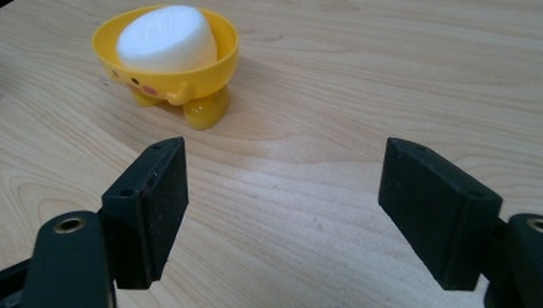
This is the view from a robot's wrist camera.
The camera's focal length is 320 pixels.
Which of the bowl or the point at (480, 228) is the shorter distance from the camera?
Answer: the point at (480, 228)
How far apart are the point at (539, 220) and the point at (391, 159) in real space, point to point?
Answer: 3.9 cm
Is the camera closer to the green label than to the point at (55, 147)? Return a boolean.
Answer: green label not found
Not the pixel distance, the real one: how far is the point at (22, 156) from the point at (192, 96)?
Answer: 16.0 cm
